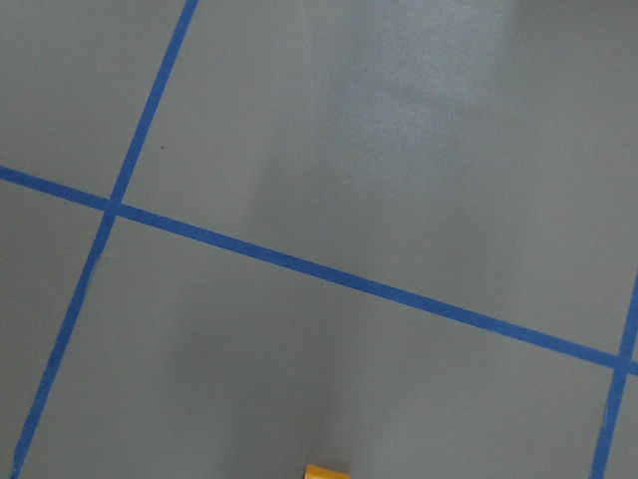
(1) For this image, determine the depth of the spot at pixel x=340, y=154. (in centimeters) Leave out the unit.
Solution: 36.1
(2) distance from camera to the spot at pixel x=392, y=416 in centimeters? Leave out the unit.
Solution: 33.5
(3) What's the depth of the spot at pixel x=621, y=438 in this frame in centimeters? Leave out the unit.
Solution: 32.8
